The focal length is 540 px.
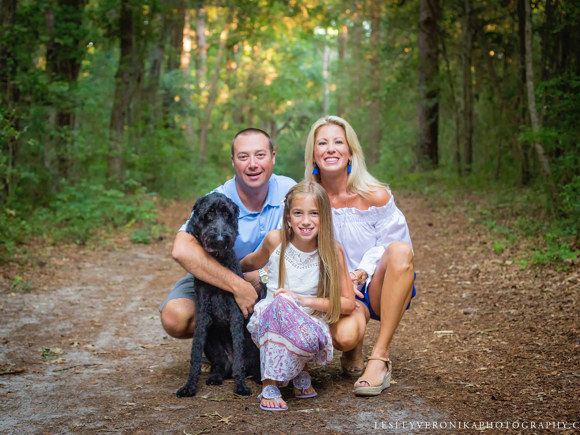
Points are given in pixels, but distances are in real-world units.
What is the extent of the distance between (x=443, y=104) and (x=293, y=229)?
14.1 meters

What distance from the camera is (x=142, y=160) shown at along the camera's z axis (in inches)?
602

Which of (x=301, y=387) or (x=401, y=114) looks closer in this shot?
(x=301, y=387)

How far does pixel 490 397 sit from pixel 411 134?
1718 cm

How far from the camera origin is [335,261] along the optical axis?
11.0 ft

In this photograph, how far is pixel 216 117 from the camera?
32047mm

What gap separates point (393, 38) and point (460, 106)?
4.37 metres

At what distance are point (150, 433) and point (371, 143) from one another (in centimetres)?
2212

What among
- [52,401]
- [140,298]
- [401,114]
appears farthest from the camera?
[401,114]

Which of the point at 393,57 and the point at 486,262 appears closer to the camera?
the point at 486,262

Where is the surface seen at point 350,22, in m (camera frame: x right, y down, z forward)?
(2.94, -9.44, 26.39)

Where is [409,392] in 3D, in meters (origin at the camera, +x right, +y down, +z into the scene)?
(0.76, 1.12, 3.49)

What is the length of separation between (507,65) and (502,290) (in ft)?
28.0

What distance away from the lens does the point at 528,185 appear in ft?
36.3

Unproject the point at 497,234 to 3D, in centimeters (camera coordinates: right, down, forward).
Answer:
(297, 25, 786)

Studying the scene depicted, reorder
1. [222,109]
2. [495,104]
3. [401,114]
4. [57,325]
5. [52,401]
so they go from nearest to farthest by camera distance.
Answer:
[52,401] → [57,325] → [495,104] → [401,114] → [222,109]

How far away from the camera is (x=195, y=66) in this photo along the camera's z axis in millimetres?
27085

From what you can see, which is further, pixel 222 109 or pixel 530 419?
pixel 222 109

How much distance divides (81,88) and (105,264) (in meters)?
5.08

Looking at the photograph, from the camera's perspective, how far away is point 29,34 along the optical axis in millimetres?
9406

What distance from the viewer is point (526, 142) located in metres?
10.9

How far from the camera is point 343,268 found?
11.2 ft

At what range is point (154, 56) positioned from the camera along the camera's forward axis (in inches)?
641
